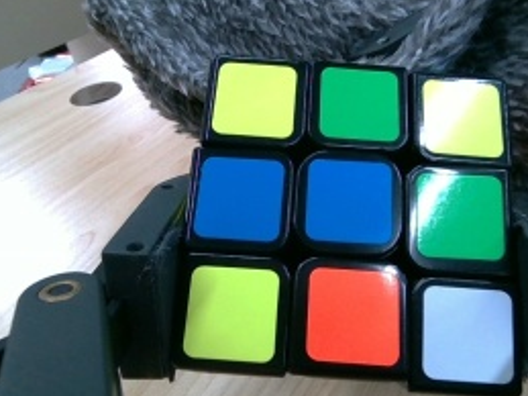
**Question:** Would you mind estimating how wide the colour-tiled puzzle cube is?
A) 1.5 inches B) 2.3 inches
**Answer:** B) 2.3 inches

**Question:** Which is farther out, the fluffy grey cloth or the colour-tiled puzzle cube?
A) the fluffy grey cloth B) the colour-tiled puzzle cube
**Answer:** A) the fluffy grey cloth

